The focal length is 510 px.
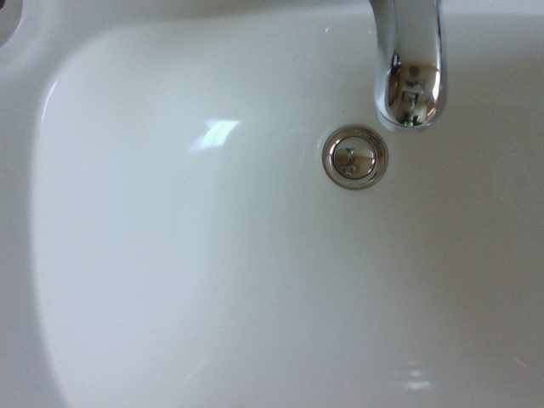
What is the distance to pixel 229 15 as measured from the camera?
319mm

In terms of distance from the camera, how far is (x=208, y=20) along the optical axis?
319 mm

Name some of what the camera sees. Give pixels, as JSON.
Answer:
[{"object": "drain", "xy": [354, 156]}]

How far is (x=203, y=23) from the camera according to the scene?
12.55 inches
